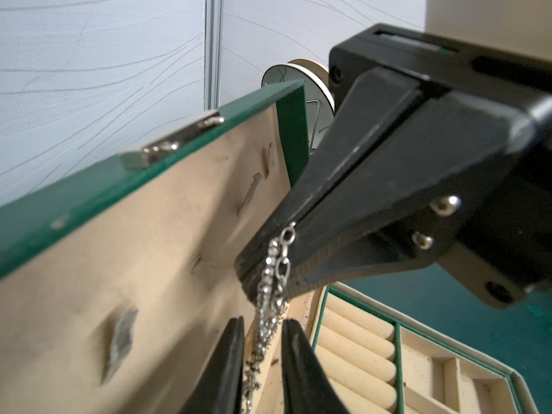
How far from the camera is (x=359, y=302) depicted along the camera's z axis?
0.730 ft

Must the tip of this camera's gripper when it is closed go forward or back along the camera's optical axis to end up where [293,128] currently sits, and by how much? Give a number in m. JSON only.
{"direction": "forward", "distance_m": 0.064}

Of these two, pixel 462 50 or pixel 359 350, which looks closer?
pixel 462 50

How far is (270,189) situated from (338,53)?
0.08 metres

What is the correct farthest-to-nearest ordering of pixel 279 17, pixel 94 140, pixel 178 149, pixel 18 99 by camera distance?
pixel 279 17 → pixel 94 140 → pixel 18 99 → pixel 178 149

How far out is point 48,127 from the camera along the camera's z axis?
0.28 m

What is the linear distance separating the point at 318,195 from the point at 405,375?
0.662ft

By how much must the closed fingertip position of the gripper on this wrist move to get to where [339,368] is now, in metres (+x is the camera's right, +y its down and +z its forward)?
(0.053, 0.067, 0.085)

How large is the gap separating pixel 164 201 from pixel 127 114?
1.375 feet

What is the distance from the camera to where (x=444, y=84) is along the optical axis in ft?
0.21

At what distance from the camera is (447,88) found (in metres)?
0.07

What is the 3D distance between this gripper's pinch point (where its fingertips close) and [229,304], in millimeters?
33

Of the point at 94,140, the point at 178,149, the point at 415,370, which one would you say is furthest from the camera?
the point at 94,140

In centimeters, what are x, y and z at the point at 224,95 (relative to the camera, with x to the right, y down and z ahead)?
(-14.4, -29.2, 63.2)

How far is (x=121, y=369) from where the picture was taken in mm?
70

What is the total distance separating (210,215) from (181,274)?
25mm

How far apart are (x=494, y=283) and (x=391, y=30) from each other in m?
0.09

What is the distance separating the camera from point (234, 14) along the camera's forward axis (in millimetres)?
522

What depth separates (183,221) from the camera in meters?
0.09

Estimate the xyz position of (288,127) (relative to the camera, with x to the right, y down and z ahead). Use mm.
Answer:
(8, -51, 159)

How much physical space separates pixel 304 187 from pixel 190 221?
4.7 centimetres

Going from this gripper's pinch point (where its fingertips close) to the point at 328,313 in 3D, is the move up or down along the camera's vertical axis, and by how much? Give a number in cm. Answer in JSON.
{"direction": "down", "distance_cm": 4.1}

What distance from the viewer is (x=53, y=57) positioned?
0.26 metres

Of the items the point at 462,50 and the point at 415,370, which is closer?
the point at 462,50

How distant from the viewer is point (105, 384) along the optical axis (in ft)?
0.22

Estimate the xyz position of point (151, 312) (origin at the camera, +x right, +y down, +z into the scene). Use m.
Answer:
(-0.043, 0.034, 0.078)

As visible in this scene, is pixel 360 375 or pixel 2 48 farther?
pixel 2 48
